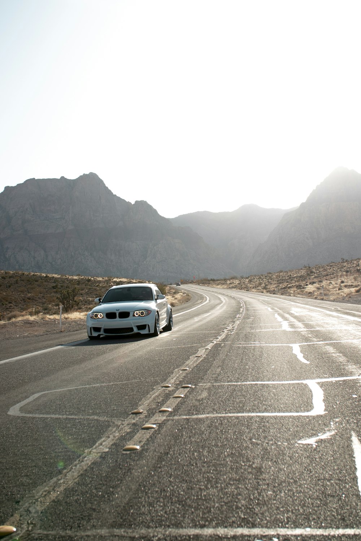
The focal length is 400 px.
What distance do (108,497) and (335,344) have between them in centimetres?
693

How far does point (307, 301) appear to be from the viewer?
92.4 feet

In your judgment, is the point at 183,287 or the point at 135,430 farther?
the point at 183,287

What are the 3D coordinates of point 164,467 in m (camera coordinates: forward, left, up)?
(2.61, 0.11, -1.30)

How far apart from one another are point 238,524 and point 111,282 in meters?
64.9

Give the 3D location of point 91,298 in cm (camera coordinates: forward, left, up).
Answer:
(4222, 950, -294)

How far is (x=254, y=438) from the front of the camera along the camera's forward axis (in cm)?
308

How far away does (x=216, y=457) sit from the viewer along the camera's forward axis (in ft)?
9.06

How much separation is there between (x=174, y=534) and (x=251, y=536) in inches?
14.2

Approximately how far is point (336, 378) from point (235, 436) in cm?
255

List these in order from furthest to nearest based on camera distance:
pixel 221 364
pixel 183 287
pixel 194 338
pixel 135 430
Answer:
pixel 183 287
pixel 194 338
pixel 221 364
pixel 135 430

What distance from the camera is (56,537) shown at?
6.23 ft

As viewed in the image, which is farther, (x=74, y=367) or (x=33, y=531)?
(x=74, y=367)

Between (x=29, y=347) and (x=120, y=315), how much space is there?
7.75 ft

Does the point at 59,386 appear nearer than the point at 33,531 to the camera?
No

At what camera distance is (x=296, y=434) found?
3.13 meters

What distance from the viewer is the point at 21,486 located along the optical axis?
2.43 metres

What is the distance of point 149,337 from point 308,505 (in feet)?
29.4

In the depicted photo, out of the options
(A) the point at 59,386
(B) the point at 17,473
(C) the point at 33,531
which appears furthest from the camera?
(A) the point at 59,386

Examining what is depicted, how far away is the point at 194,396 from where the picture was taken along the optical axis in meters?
4.38

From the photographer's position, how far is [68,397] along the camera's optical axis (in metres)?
4.62

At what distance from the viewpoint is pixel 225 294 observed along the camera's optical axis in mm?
47469

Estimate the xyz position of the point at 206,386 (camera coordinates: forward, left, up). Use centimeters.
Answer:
(486, -32, -142)
